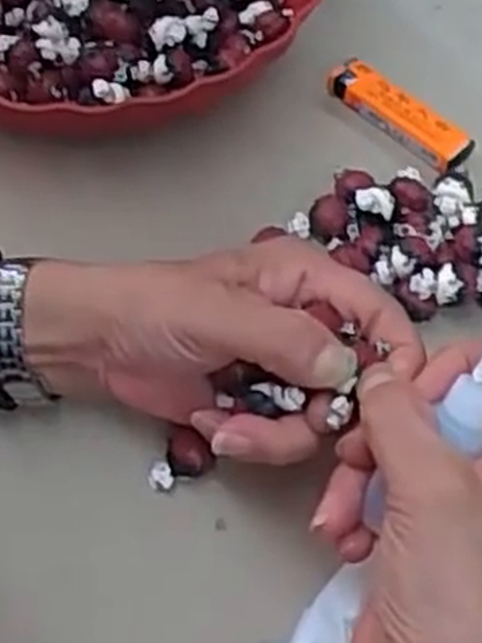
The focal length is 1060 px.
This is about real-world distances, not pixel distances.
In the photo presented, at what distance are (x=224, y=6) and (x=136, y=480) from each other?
0.244 metres

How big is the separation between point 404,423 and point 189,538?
13.4 cm

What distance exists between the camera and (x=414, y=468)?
0.326 metres

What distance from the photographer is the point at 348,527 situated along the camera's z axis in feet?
1.201

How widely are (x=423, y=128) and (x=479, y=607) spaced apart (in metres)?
0.269

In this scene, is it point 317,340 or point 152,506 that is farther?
point 152,506

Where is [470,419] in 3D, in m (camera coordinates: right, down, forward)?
(0.076, 0.032, 0.349)

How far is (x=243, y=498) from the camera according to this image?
0.438m

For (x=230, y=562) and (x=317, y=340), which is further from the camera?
(x=230, y=562)

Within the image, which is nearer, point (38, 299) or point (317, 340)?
point (317, 340)

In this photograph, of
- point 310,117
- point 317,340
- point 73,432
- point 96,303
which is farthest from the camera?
point 310,117

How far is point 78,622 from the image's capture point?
425 mm

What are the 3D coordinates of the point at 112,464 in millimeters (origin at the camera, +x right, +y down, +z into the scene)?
(-52, 58, 448)

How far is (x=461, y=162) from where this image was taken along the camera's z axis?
51.1 cm

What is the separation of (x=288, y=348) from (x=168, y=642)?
130 millimetres

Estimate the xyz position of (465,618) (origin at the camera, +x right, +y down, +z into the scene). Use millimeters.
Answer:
(66, 86, 316)

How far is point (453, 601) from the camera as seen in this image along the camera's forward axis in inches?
12.47

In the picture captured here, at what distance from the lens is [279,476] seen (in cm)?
43.8

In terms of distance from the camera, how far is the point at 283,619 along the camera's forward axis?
1.358 feet

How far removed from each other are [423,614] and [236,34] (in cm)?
31.5

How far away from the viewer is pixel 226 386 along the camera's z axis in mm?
402

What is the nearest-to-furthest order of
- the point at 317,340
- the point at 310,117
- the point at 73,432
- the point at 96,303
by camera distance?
the point at 317,340
the point at 96,303
the point at 73,432
the point at 310,117

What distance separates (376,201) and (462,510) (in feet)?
0.626
